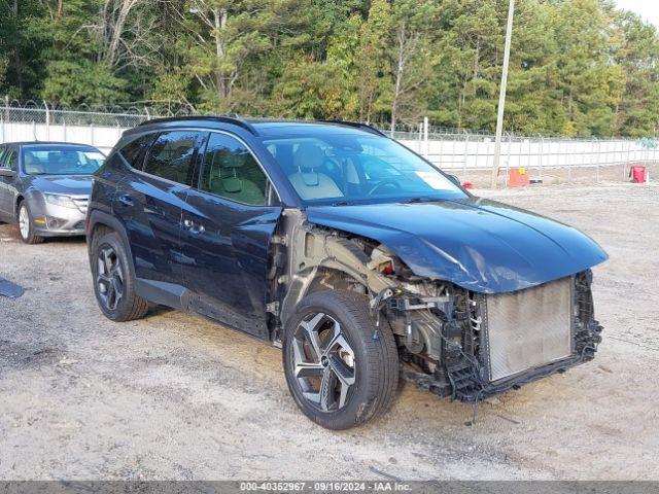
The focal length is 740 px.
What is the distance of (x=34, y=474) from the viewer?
12.3 feet

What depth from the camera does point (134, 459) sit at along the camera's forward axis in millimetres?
3941

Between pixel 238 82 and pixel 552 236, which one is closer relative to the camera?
pixel 552 236

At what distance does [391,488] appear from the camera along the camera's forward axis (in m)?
3.69

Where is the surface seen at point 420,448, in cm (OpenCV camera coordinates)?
(51, 113, 415)

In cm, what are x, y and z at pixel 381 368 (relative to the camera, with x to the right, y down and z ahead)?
(28, 66, 403)

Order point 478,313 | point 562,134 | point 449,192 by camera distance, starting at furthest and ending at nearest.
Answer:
point 562,134
point 449,192
point 478,313

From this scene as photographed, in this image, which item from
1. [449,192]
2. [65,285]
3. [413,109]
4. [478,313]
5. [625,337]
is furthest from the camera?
[413,109]

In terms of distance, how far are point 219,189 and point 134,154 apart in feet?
5.17

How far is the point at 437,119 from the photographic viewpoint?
5991 centimetres

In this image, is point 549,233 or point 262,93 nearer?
point 549,233

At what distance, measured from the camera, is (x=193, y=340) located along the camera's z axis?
6.11 m

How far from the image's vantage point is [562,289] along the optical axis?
454 centimetres

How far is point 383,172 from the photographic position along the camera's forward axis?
17.8ft

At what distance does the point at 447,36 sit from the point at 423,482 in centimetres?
6010

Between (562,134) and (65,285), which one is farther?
(562,134)

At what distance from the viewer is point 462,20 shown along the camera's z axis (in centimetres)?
6206

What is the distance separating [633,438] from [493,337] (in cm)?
110

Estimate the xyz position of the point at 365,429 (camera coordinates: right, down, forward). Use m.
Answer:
(0.21, 1.08, 4.35)

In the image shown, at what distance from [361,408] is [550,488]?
1052mm

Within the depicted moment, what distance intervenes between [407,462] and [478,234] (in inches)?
52.4

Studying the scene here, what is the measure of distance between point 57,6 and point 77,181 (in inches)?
1478

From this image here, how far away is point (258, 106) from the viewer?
46.2 metres
